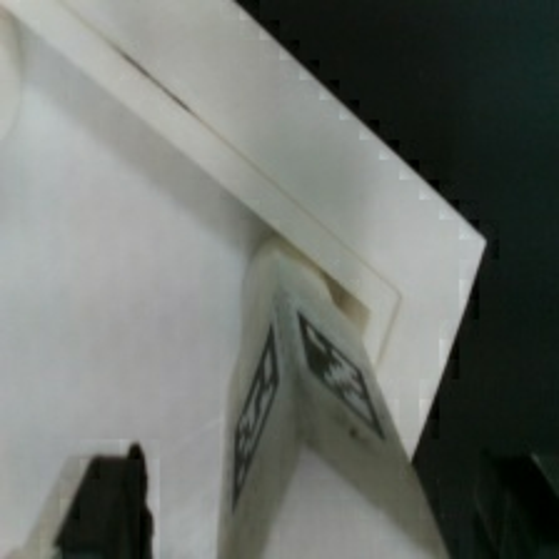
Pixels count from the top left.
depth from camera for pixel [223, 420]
roughly 6 inches
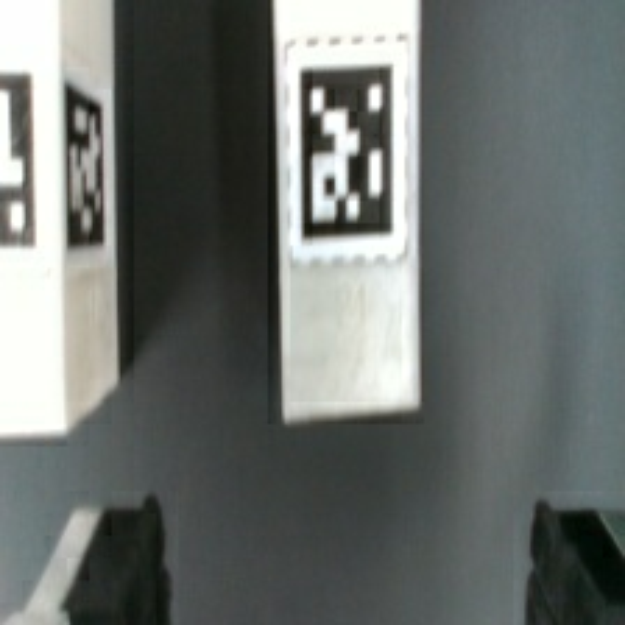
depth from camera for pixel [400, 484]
roughly 5 inches
